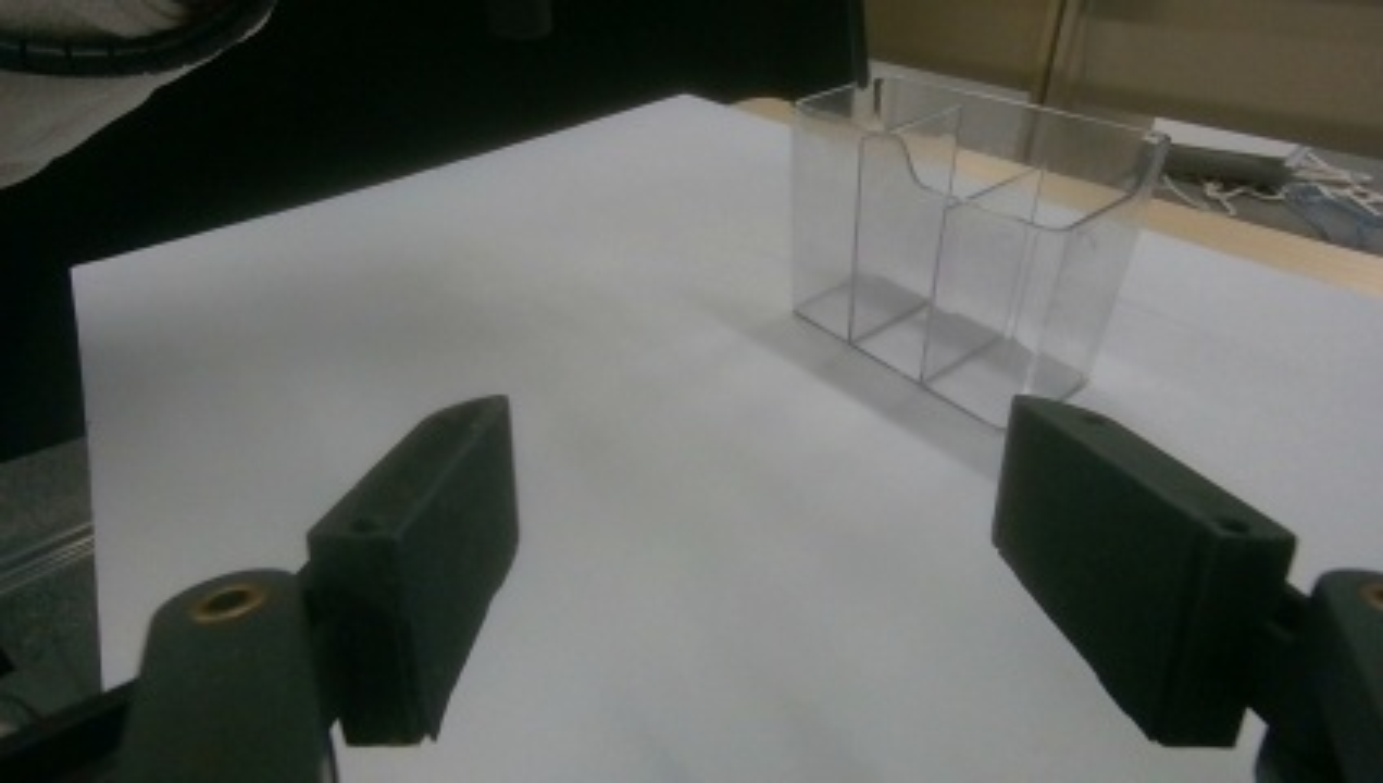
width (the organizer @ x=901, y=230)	13.2 cm
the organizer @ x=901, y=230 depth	27.2 cm
